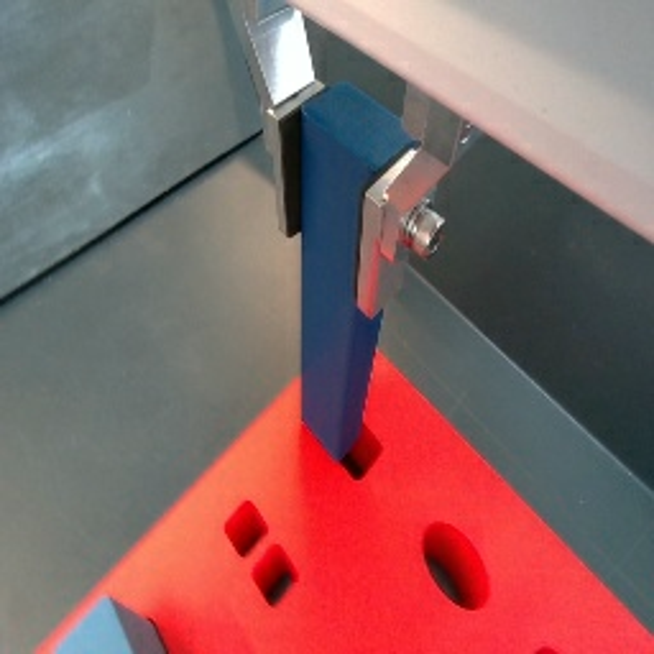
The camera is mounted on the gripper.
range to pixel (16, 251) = 14.1 inches
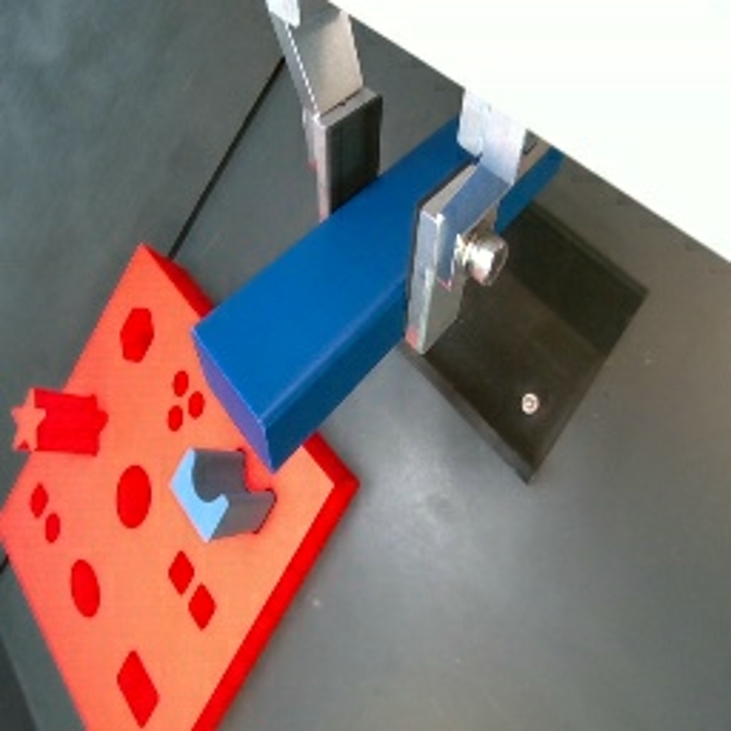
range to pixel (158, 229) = 15.9 inches
